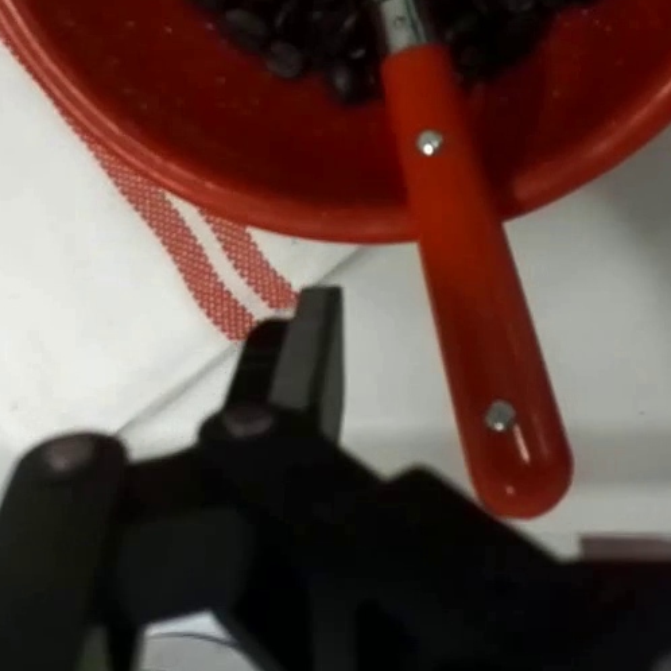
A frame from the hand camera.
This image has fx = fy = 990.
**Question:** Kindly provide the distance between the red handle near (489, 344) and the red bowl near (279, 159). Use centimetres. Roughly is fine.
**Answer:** about 7 cm

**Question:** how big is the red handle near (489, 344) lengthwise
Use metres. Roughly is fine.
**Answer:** about 0.09 m

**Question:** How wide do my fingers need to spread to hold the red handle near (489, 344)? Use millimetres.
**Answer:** about 16 mm

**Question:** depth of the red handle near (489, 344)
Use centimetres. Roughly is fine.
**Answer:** about 17 cm

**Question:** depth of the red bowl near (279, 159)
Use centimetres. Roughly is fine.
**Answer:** about 22 cm

